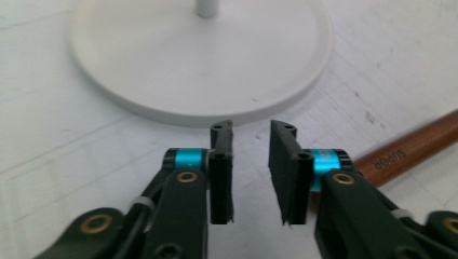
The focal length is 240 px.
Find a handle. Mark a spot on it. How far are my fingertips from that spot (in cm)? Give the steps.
Where the fingertips would meet: at (249, 144), depth ≈ 11.4 cm
Handle: at (411, 151), depth ≈ 13.4 cm
Ahead = object depth - fingertip depth = 13.4 - 11.4 = 2.0 cm
Right of the fingertips ≈ 9.5 cm
Down from the fingertips ≈ 0.5 cm
Distance = √(ahead² + right² + down²) = √(2.0² + 9.5² + 0.5²) = 9.7 cm
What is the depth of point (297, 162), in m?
0.074
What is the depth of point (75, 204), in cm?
12.3
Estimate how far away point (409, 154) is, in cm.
13.3
